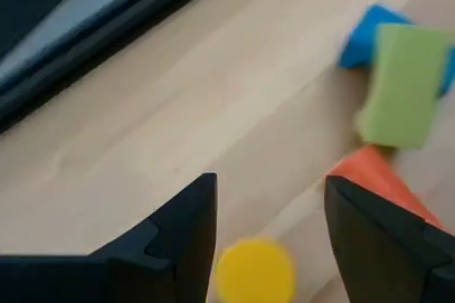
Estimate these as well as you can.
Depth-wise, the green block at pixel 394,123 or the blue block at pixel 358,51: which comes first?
the green block
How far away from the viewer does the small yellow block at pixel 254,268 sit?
0.135 m
